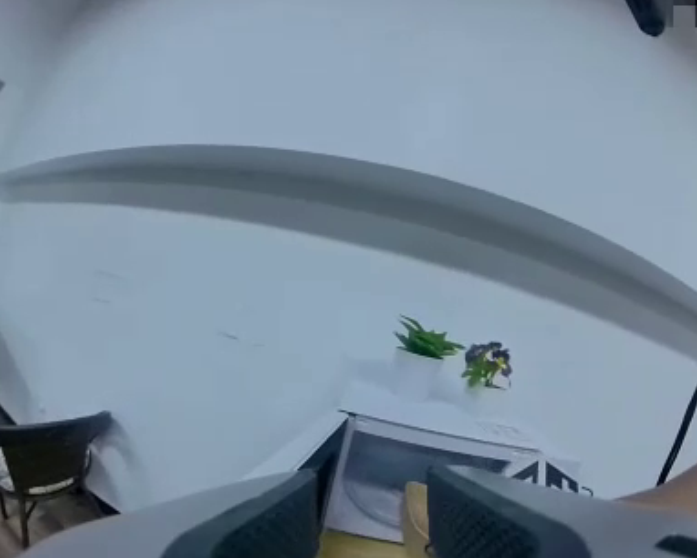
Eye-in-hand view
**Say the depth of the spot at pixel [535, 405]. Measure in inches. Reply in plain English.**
It's about 24.8 in away.

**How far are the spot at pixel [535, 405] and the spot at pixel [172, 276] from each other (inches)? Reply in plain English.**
Close to 46.9 in.

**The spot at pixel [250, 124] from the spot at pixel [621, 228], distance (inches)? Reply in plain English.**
Just about 38.8 in.

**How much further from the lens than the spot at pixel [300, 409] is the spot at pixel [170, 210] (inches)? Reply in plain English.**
It's 6.4 in deeper.

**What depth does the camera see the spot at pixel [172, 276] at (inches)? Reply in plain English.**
32.9 in.

